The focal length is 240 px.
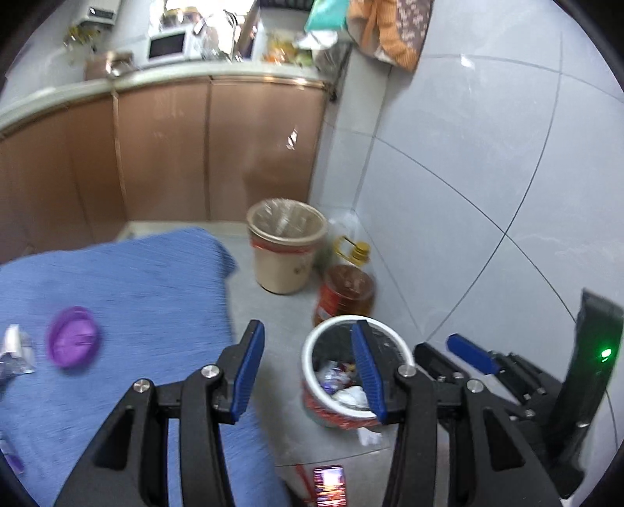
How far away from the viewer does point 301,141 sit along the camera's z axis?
895mm

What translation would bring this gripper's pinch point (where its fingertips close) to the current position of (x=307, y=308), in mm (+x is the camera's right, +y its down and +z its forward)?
(-4, 137, 766)

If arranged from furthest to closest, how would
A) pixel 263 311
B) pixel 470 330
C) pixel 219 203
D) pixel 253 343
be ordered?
pixel 219 203 → pixel 263 311 → pixel 470 330 → pixel 253 343

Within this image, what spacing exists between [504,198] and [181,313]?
0.50 m

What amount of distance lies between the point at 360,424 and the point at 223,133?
40.72 inches

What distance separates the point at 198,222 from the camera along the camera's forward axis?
3.477 feet

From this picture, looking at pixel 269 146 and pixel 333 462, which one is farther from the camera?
pixel 269 146

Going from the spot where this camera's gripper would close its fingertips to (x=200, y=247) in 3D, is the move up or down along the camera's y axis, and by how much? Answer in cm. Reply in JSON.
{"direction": "up", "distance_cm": 5.8}

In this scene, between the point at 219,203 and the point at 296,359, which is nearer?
the point at 296,359

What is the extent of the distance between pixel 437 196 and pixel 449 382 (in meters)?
0.44

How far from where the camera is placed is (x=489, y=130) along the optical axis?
285 mm

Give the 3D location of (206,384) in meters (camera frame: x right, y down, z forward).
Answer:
(-0.034, 0.041, 0.067)

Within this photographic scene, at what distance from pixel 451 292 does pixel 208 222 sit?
1.04 metres

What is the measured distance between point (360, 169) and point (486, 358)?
0.79 m

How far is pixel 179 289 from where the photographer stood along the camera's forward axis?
27.6 cm

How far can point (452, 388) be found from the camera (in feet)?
0.22

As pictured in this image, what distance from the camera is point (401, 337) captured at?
525mm

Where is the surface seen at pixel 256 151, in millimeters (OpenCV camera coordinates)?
(-213, -455, 890)

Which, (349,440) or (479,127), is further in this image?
(349,440)

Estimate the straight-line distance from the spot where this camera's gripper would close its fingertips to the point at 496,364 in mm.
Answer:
163

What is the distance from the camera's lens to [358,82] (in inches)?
23.56

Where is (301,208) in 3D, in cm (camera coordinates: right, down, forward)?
(-2.9, -21.3, 92.2)

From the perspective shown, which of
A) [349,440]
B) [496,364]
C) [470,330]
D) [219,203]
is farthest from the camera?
[219,203]

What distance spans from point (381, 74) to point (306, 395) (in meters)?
0.92

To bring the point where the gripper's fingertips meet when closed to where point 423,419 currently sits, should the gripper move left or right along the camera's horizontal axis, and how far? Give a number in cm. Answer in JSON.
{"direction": "right", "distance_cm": 3.4}

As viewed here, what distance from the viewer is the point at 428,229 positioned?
49.0cm

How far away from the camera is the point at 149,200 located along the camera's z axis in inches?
36.57
